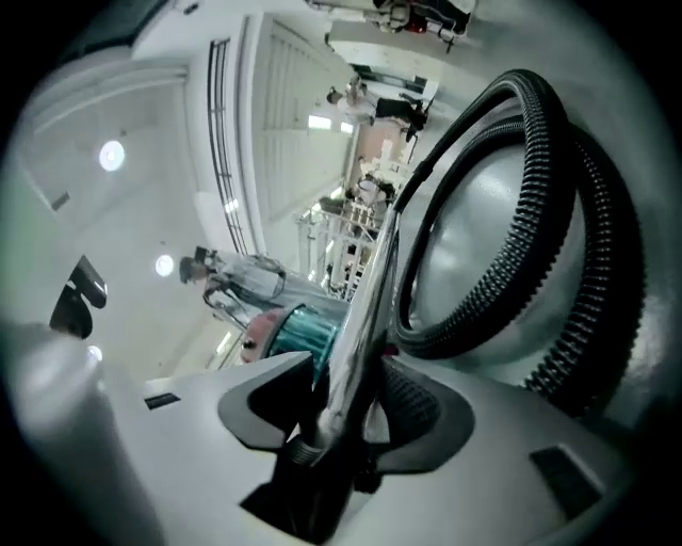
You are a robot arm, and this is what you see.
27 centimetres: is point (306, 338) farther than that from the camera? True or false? true
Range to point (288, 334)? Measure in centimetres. 42.1 centimetres
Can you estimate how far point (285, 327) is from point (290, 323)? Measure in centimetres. 2.1 centimetres
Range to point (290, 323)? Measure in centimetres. 44.5 centimetres
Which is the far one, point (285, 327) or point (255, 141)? point (255, 141)
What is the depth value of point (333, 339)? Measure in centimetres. 43.8 centimetres
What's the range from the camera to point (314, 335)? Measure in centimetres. 43.7 centimetres
